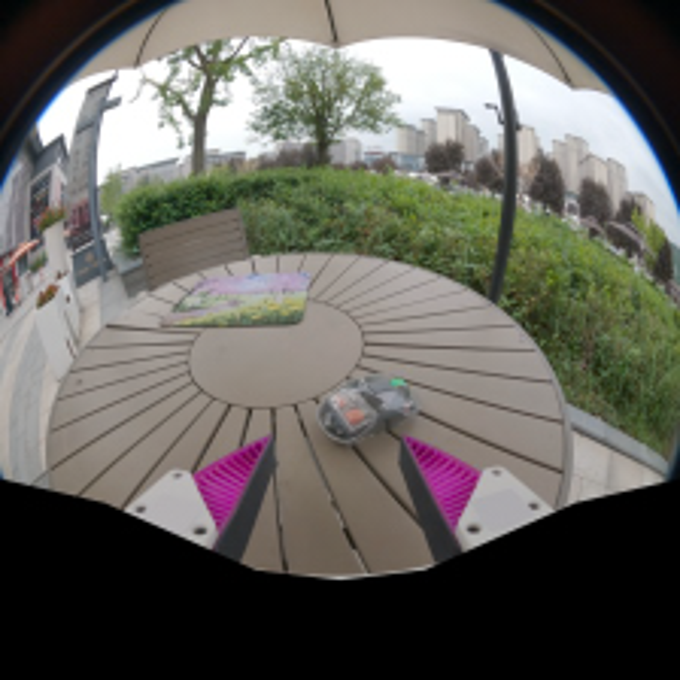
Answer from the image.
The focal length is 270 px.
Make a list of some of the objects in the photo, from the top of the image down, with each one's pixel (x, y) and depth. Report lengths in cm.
1. black metal pole: [508, 210]; 67.2 cm
2. brown wooden chair: [207, 241]; 101.5 cm
3. colorful landscape placemat: [268, 299]; 46.9 cm
4. clear plastic container: [362, 408]; 24.5 cm

